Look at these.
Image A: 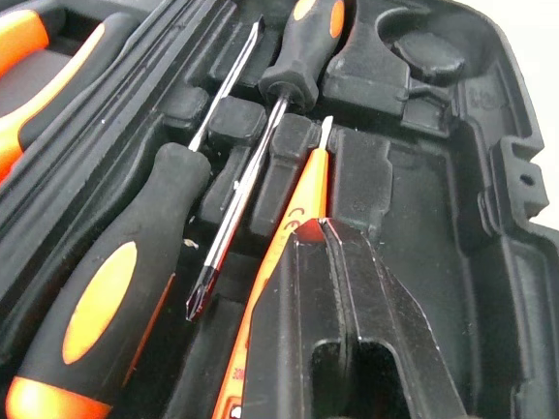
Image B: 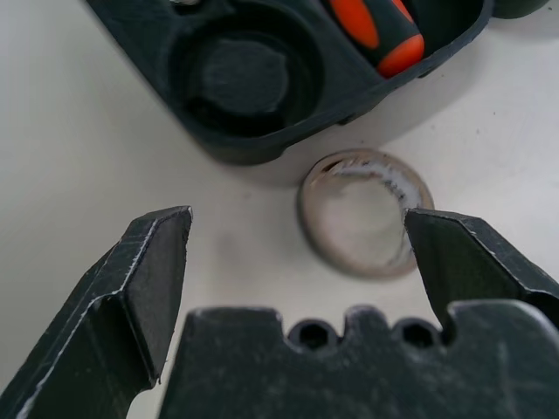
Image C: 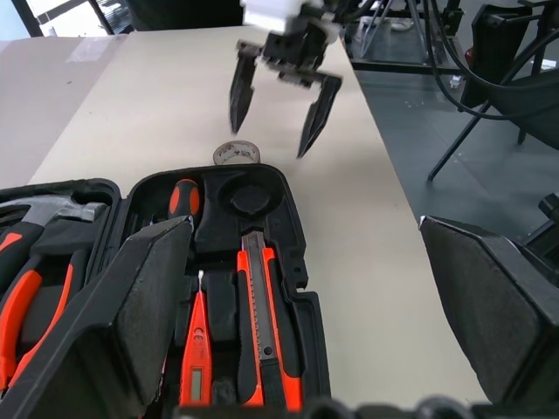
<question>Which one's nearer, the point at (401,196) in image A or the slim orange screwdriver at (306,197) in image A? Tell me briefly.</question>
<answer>That's the slim orange screwdriver at (306,197) in image A.</answer>
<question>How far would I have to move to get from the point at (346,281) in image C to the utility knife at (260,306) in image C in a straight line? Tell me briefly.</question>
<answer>My estimate is 7.4 centimetres.</answer>
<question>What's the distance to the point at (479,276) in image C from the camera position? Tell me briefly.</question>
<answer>It's about 7.4 centimetres away.</answer>
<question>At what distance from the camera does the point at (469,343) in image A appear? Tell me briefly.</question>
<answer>The depth is 11.0 centimetres.</answer>
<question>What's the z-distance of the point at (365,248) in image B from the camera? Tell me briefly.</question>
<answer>That's 13.3 centimetres.</answer>
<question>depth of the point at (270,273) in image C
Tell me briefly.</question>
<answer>24.4 centimetres from the camera.</answer>
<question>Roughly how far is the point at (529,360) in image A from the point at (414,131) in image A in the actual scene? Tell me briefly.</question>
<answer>Close to 9.5 centimetres.</answer>
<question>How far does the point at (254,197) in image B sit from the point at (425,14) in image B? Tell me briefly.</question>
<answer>About 11.0 centimetres.</answer>
